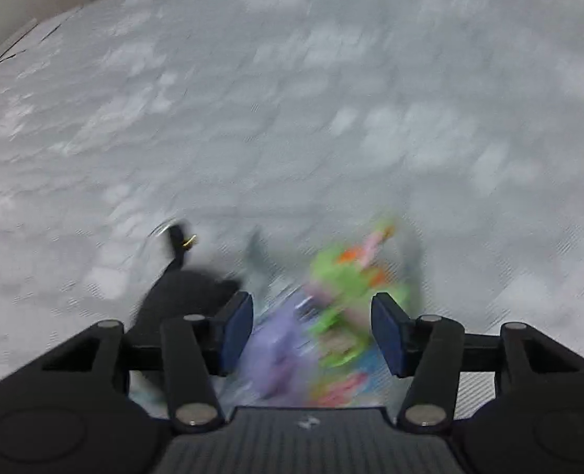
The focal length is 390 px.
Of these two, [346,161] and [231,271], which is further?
[346,161]

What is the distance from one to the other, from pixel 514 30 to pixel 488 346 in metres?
0.574

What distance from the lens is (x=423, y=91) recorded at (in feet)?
1.291

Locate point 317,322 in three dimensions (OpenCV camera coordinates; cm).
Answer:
(1.5, 5.0, 22.4)

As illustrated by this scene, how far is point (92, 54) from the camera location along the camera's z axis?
0.698 meters

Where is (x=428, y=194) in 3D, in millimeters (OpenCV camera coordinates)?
(113, -34, 308)

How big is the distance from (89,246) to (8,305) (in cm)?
11.7

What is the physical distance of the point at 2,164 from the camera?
0.501m

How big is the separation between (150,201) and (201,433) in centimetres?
34.2

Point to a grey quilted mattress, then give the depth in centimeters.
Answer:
[362,92], 41.0 centimeters

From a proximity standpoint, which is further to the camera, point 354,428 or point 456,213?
point 456,213

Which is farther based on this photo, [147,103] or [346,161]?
[147,103]

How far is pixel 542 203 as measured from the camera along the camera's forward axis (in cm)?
27.8

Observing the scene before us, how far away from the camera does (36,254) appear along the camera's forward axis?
359mm

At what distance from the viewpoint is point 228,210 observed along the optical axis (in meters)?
0.342

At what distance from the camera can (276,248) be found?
0.307m

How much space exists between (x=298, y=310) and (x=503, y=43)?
18.50 inches

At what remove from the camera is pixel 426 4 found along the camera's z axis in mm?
543
